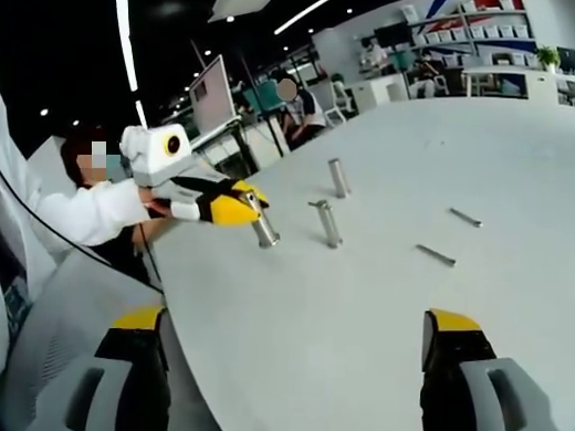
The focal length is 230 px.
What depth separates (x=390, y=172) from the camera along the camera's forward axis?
1.283 feet

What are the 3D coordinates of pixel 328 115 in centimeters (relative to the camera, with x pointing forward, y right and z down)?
(245.8, 47.4, -113.2)

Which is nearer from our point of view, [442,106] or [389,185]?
[389,185]

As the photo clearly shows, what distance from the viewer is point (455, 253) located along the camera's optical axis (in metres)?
0.194

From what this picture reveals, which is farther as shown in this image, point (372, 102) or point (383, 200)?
point (372, 102)

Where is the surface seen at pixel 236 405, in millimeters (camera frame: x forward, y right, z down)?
(148, -43, 163)

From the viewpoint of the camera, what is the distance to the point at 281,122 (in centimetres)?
249.6

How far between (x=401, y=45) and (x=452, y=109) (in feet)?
12.297

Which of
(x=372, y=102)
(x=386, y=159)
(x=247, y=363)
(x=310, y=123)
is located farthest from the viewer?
(x=372, y=102)

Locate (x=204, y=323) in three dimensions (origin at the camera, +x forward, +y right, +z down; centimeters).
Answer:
(25.0, -10.0, 13.1)

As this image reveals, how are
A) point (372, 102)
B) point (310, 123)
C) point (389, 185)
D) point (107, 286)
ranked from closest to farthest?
point (107, 286) < point (389, 185) < point (310, 123) < point (372, 102)

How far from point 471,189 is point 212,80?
857mm

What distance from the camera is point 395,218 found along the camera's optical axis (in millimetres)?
285

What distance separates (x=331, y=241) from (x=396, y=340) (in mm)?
150

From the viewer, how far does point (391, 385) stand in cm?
12.4

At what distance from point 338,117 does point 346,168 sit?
2337 mm

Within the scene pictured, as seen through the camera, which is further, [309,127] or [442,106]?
[309,127]

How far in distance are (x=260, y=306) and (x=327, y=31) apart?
572.6 centimetres

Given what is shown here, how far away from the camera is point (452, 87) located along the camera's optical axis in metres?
3.081

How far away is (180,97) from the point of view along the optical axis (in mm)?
3887

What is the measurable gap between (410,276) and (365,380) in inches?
4.32

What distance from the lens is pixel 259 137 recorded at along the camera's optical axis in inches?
85.43

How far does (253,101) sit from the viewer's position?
1.883 m
